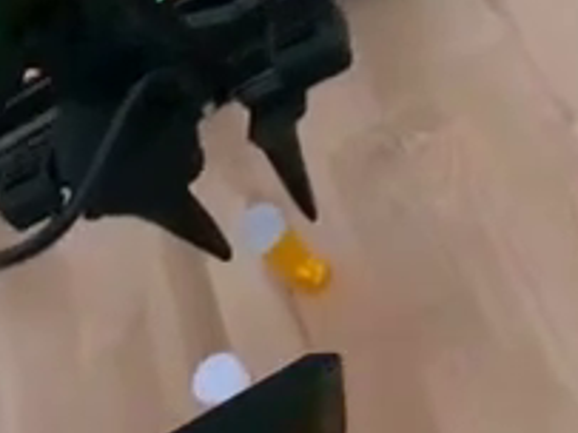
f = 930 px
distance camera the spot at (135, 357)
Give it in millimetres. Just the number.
583
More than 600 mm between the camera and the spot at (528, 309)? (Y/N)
N.
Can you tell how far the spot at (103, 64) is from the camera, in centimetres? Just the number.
41.7
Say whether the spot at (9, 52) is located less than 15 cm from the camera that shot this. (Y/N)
N.
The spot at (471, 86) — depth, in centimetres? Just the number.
56.3
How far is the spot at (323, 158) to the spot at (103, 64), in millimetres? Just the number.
205
